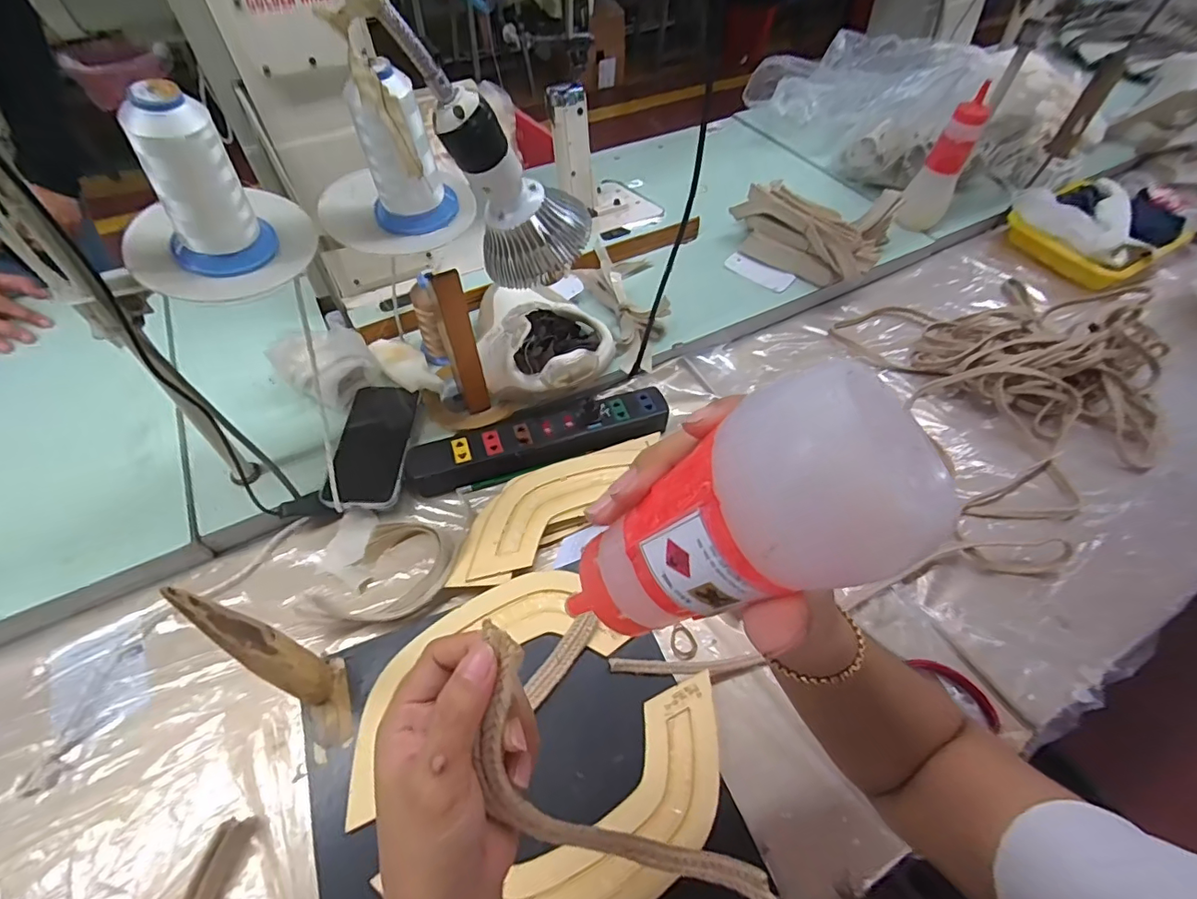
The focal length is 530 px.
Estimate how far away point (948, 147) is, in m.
0.793
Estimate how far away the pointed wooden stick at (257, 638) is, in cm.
38.6
